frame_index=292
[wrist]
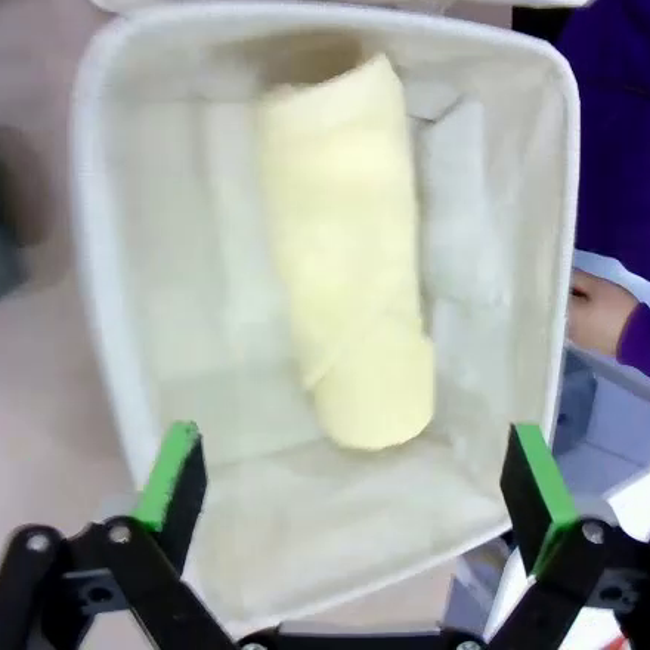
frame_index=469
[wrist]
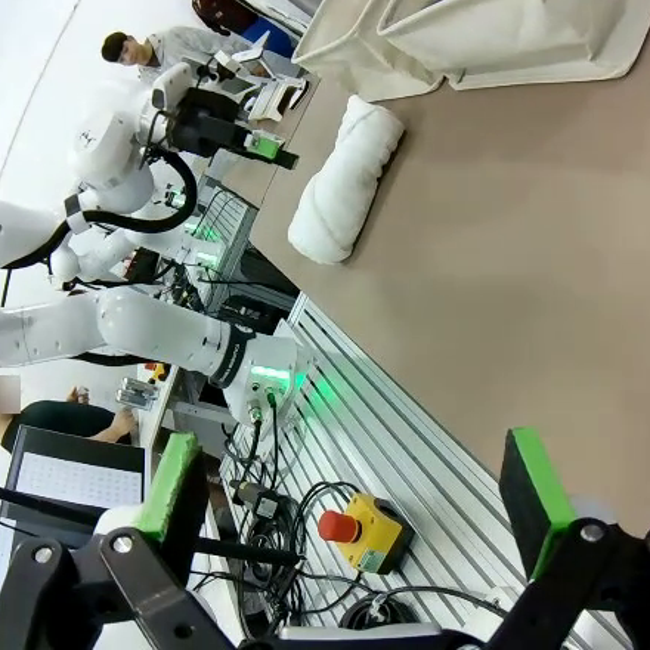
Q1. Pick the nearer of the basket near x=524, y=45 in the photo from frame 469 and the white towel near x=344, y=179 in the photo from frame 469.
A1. The basket.

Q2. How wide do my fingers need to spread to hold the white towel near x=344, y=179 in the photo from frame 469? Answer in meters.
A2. 0.074 metres.

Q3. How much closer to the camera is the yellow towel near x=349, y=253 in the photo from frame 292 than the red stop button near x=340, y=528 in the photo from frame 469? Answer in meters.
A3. 0.333 metres.

